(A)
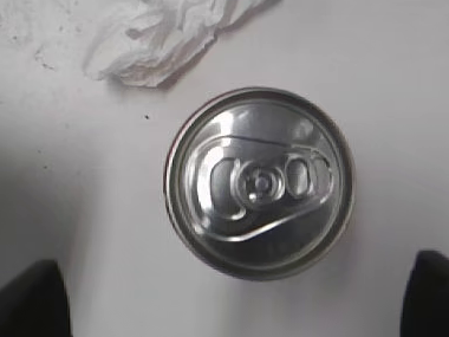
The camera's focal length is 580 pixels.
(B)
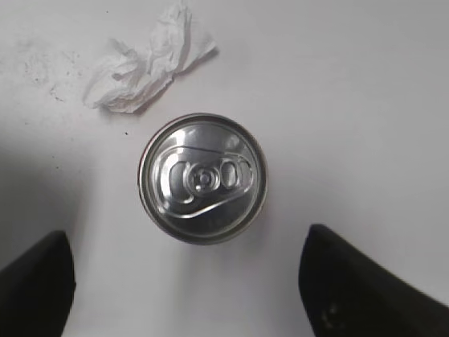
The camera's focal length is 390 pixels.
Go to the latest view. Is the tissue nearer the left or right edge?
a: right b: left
b
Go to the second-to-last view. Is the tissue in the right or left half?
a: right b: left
b
